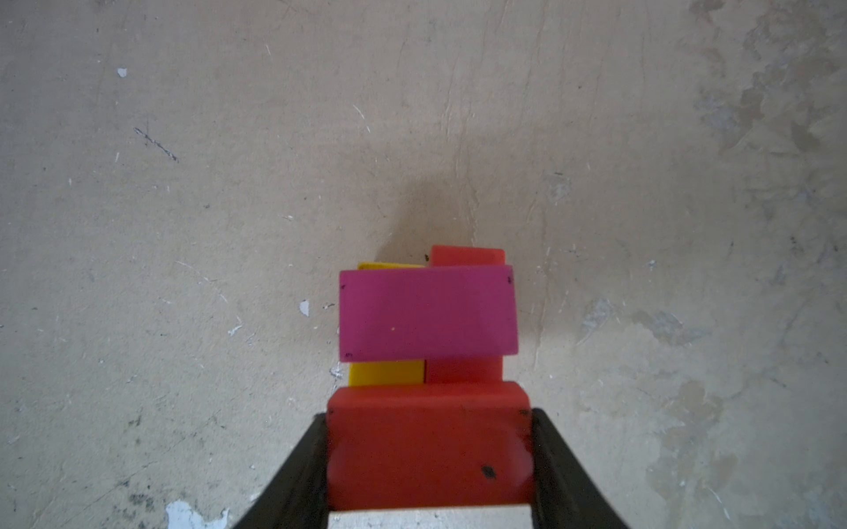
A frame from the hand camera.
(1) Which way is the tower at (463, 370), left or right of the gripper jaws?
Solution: Right, judging by the image.
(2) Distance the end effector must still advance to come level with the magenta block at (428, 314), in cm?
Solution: Around 2.0 centimetres forward.
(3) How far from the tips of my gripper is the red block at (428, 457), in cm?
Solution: About 1.5 centimetres.
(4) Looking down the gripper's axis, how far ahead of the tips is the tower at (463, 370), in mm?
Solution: 13 millimetres from the fingertips.
